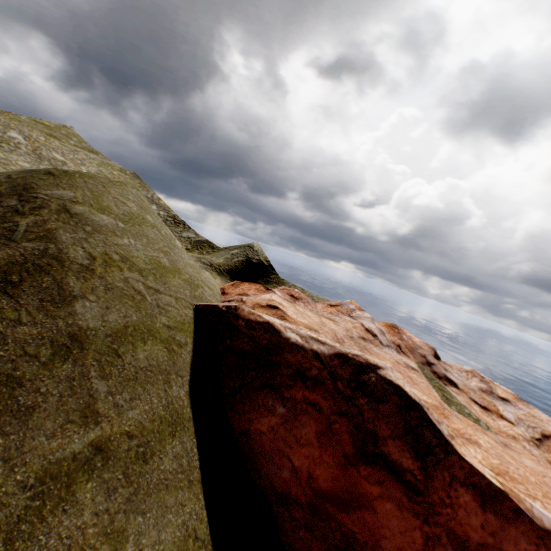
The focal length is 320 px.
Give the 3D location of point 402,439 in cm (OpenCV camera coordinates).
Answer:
(493, 641, 1291)

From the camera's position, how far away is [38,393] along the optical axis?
9.54 m

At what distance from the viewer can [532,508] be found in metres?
12.3

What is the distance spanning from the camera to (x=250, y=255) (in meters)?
37.6

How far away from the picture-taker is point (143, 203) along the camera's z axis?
19.3 metres

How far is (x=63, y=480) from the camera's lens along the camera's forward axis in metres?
8.82

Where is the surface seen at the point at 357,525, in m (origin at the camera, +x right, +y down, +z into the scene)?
(3.07, 9.47, 12.48)

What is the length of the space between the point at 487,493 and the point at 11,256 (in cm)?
1932

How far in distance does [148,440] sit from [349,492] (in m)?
7.98

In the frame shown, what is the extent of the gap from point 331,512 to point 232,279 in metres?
24.2

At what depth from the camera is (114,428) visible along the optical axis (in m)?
10.4

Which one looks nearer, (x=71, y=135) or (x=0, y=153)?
(x=0, y=153)

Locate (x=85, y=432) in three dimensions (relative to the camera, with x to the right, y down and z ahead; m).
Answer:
(-5.96, 4.91, 9.79)

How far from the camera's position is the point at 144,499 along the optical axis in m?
9.93

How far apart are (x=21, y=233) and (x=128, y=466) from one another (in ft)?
32.4

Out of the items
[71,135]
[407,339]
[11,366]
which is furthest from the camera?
[71,135]

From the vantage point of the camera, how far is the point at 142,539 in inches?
367

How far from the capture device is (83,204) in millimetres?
15166

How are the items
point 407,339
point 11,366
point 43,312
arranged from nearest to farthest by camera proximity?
point 11,366 < point 43,312 < point 407,339

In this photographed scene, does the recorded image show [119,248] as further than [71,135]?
No

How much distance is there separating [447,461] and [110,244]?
16.6m

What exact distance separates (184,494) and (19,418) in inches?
227

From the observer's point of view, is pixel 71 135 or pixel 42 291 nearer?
pixel 42 291
